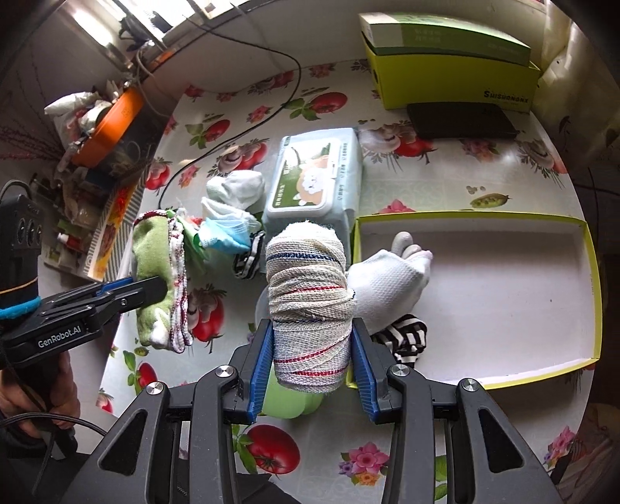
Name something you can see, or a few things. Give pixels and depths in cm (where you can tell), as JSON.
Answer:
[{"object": "shallow yellow-rimmed box", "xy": [593, 287]}, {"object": "white glove", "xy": [391, 283], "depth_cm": 16.2}, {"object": "rolled white cloth", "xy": [310, 306], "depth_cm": 10.1}]

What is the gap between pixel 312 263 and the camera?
0.354ft

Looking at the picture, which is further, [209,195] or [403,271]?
[209,195]

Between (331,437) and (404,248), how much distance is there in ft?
0.644

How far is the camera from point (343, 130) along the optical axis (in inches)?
8.98

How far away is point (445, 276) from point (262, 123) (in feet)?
1.274

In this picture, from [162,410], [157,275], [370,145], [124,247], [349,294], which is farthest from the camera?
[124,247]

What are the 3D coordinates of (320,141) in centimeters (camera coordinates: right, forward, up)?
(1.1, 22.7, 12.7)

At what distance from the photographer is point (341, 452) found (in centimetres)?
18.3

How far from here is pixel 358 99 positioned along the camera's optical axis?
32.3 centimetres

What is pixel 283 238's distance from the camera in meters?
0.111

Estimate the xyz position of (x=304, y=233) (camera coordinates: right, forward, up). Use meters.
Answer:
(-0.002, 0.110, 0.014)

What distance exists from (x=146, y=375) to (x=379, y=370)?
40.5cm

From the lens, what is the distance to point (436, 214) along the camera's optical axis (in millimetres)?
194

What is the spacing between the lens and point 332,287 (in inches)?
4.23

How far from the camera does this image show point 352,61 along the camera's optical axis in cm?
35.8

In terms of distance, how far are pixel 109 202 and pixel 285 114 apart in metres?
0.621

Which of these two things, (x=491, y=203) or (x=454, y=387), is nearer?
(x=454, y=387)
